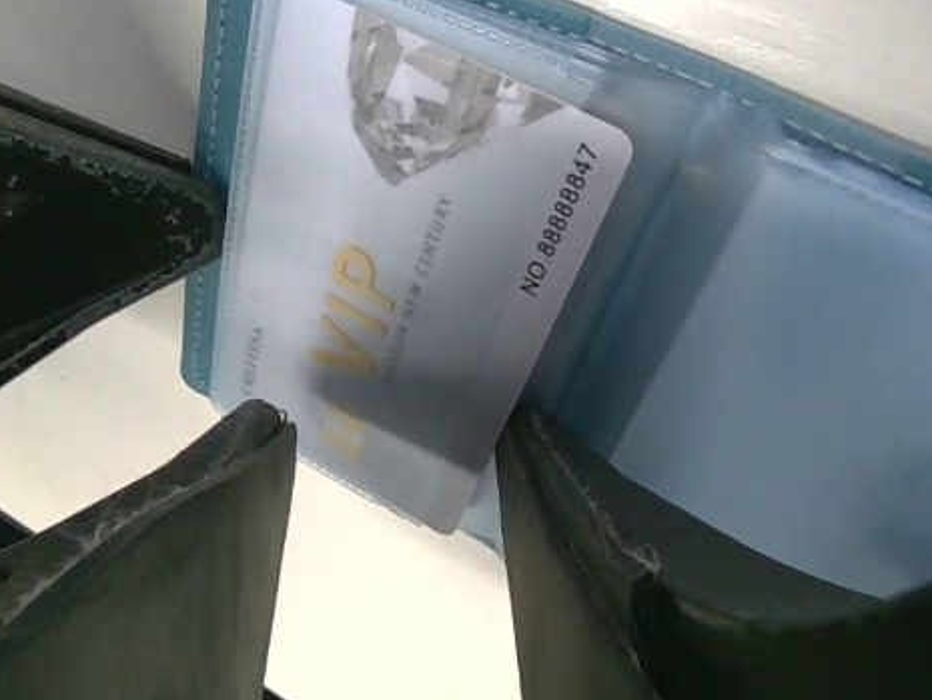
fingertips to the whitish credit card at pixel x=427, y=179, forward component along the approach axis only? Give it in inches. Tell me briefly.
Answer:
Around 0.6 inches to go.
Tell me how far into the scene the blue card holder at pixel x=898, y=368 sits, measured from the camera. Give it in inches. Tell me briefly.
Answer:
Depth: 4.4 inches.
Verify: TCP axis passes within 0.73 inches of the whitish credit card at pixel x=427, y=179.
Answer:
nope
